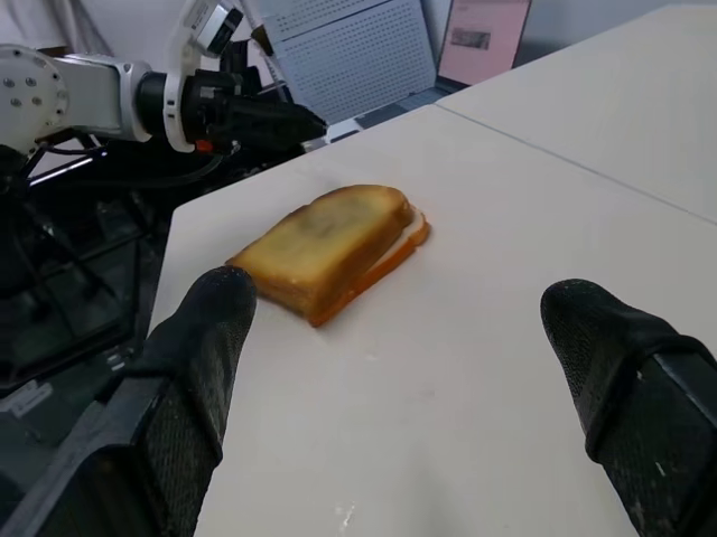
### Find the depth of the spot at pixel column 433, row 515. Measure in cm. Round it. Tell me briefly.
Depth: 18 centimeters.

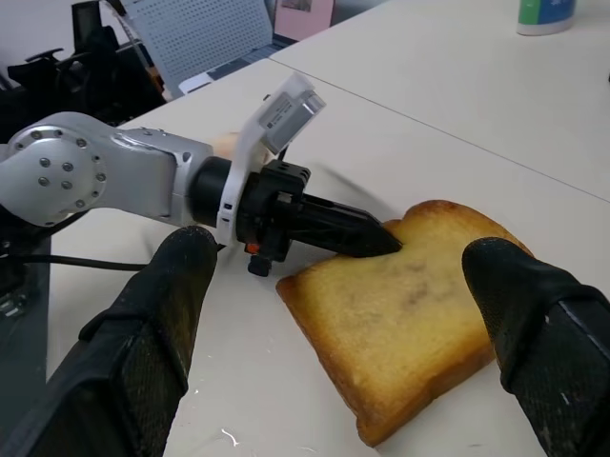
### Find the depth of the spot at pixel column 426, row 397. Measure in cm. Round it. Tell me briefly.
Depth: 18 centimeters.

